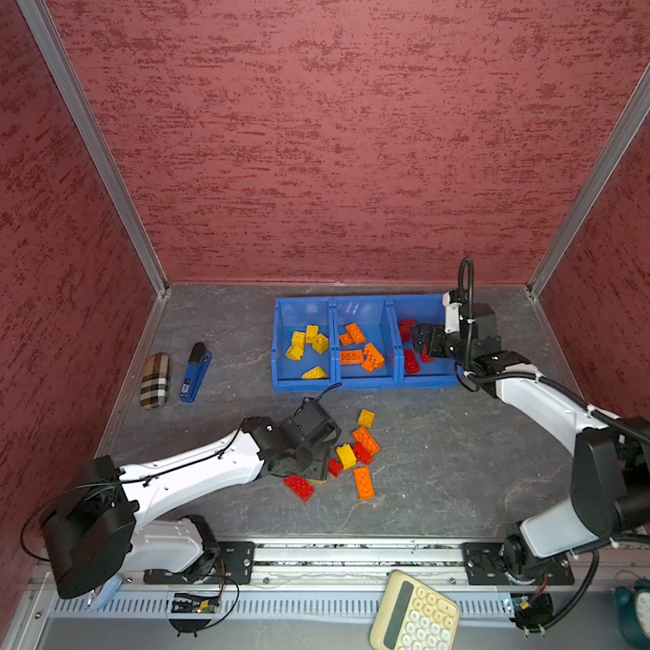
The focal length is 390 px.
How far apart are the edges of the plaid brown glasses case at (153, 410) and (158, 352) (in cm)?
16.2
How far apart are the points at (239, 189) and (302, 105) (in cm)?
27.3
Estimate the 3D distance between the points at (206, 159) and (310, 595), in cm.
96.5
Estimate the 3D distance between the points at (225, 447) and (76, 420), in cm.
54.1
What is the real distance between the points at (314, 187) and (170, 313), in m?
0.571
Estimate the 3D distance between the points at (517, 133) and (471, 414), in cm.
66.6
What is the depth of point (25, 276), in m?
0.723
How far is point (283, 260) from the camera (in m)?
1.200
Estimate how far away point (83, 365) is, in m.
0.894
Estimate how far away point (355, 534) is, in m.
0.803
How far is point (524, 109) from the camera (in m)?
0.855
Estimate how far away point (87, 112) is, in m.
0.854
